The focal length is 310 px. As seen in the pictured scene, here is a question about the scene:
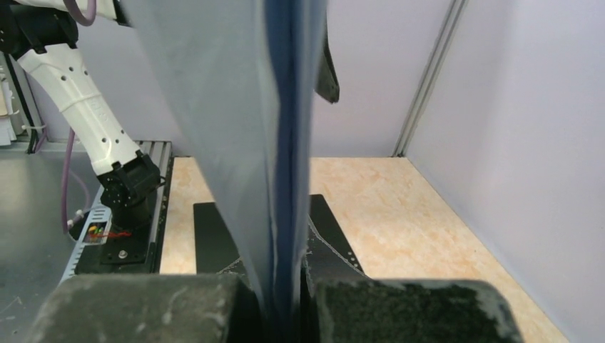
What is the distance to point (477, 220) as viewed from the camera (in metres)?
0.760

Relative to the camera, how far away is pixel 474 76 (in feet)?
2.533

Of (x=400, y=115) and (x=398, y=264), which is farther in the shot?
(x=400, y=115)

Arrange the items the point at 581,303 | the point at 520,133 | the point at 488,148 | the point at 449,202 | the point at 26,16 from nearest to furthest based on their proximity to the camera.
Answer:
the point at 26,16
the point at 581,303
the point at 520,133
the point at 488,148
the point at 449,202

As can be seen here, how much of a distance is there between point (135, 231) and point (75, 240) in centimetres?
9.8

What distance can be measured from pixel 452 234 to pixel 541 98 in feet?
1.123

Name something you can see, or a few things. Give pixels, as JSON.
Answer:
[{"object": "sheets", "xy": [243, 128]}]

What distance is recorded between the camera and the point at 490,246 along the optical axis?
28.27 inches

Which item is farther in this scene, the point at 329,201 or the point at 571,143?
the point at 329,201

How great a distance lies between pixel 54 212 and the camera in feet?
1.928

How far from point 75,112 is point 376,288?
572 mm

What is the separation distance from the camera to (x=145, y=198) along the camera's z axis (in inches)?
22.44

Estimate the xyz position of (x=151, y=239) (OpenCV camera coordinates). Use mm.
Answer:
(-285, 123, 578)

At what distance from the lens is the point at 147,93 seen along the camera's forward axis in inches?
29.86

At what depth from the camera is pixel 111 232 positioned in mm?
565

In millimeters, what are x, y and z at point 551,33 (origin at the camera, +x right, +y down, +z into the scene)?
(490, -275, 601)

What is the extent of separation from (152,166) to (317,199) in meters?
0.377

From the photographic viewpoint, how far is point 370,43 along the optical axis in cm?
82.1
